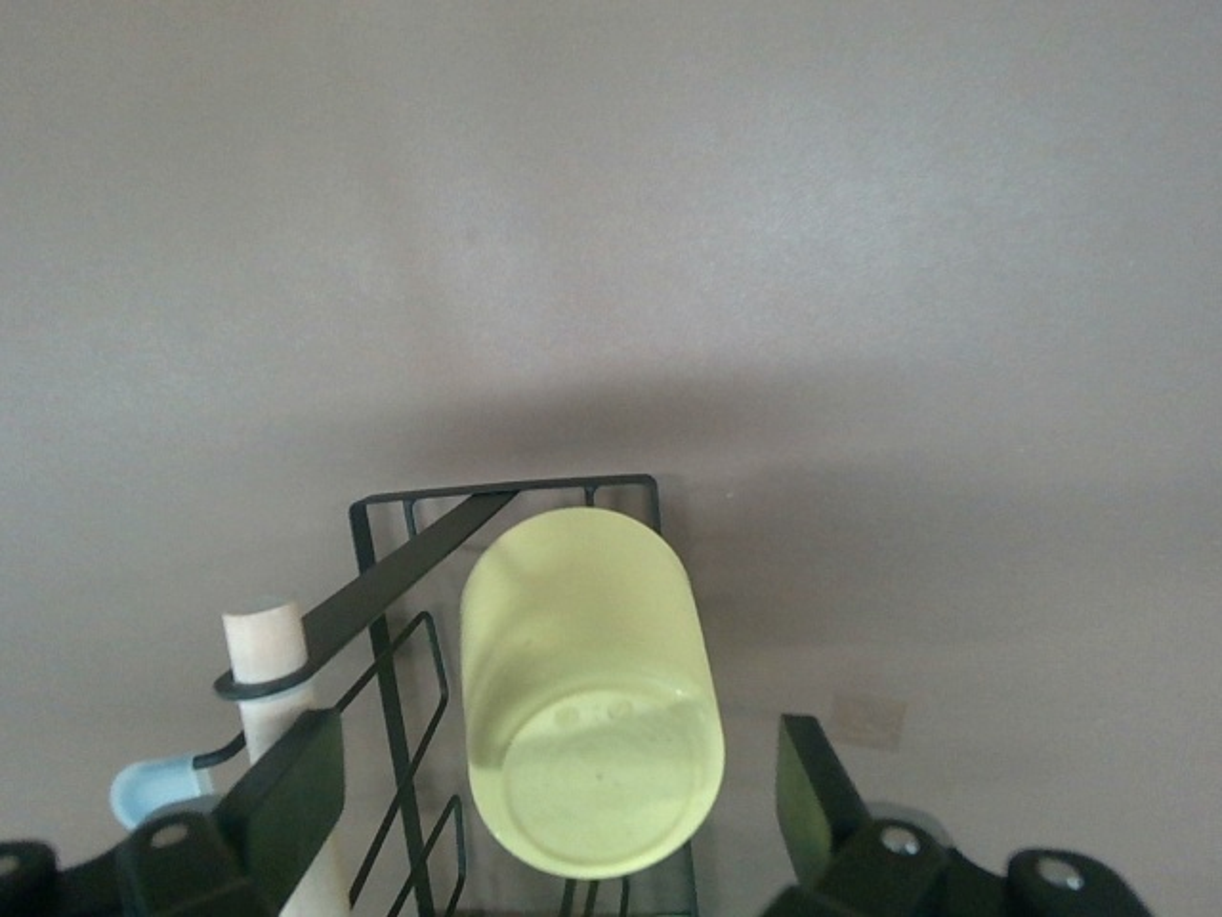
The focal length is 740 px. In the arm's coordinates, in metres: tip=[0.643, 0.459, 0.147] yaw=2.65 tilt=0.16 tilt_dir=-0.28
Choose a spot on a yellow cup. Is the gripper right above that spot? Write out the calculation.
Yellow cup: pixel (596, 746)
Going straight down, the gripper lands at: (567, 730)
Gap right in the image ≈ 0.007 m
Gap up in the image ≈ -0.001 m
Image right, in the arm's axes = (cos(yaw), sin(yaw)) = (cos(2.65), sin(2.65)) = (-0.882, 0.472)
Image up, in the arm's axes = (-sin(yaw), cos(yaw)) = (-0.472, -0.882)
Move = gap right × image right + gap up × image up = 0.007 × (-0.882, 0.472) + (-0.001) × (-0.472, -0.882) = (-0.006, 0.004) m
Goal = tip + move = (0.643, 0.459) + (-0.006, 0.004) = (0.637, 0.463) m
Length of the move = √((-0.006)² + 0.004²) = 0.007 m
Lined up (within 0.02 m)? 0.007 < 0.02, so yes
